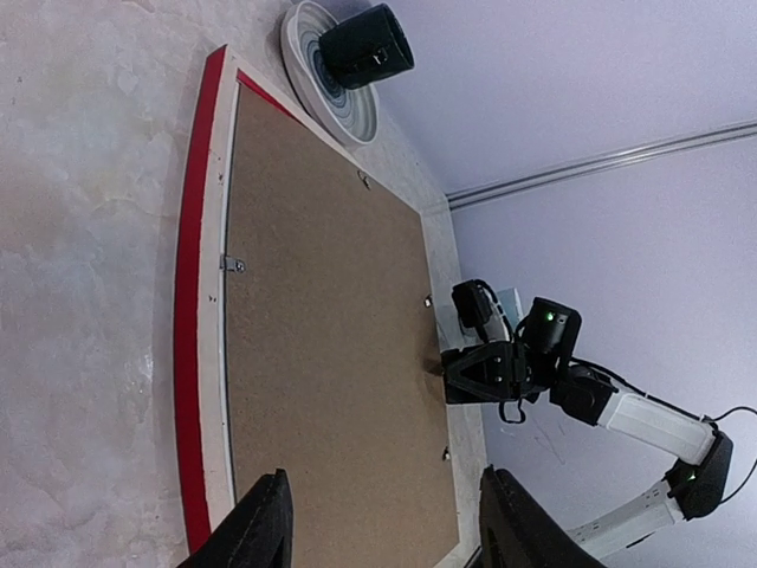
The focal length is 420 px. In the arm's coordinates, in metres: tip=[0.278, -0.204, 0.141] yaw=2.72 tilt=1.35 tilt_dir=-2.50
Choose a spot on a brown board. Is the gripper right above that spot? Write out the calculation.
Brown board: at (335, 402)
Spot straight below the gripper: (109, 476)
Error right in the picture ≈ 0.157 m
Error up in the picture ≈ 0.079 m
Picture right, in the arm's axes = (cos(yaw), sin(yaw)) = (cos(2.72), sin(2.72)) = (-0.912, 0.409)
Picture up, in the arm's axes = (-sin(yaw), cos(yaw)) = (-0.409, -0.912)
Move = error right × picture right + error up × picture up = 0.157 × (-0.912, 0.409) + 0.079 × (-0.409, -0.912) = (-0.175, -0.008) m
New position = tip + move = (0.278, -0.204) + (-0.175, -0.008) = (0.103, -0.212) m
Distance to move = √((-0.175)² + (-0.008)²) = 0.175 m
Lined up (within 0.02 m)? 0.175 ≥ 0.02, so no
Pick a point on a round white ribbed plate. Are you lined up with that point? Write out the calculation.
Round white ribbed plate: at (322, 103)
Spot straight below the gripper: (109, 476)
Error right in the picture ≈ 0.081 m
Error up in the picture ≈ 0.339 m
Picture right, in the arm's axes = (cos(yaw), sin(yaw)) = (cos(2.72), sin(2.72)) = (-0.912, 0.409)
Picture up, in the arm's axes = (-sin(yaw), cos(yaw)) = (-0.409, -0.912)
Move = error right × picture right + error up × picture up = 0.081 × (-0.912, 0.409) + 0.339 × (-0.409, -0.912) = (-0.213, -0.276) m
New position = tip + move = (0.278, -0.204) + (-0.213, -0.276) = (0.065, -0.480) m
Distance to move = √((-0.213)² + (-0.276)²) = 0.349 m
Lined up (within 0.02 m)? 0.349 ≥ 0.02, so no
